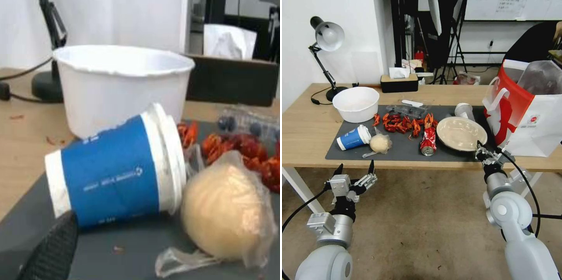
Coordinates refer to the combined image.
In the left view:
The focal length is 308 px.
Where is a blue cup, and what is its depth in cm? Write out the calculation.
Pixel: (115, 166)
Edges: (48, 186), (183, 153)
Apparent size = √((183 - 48)² + (186 - 153)²) = 139 px
True size ≈ 12.5 cm
Depth = focal length · true size / apparent size = 308 · 12.5 / 139 = 27.7 cm
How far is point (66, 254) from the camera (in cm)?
10.6
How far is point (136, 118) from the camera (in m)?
0.301
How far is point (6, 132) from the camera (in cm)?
49.0
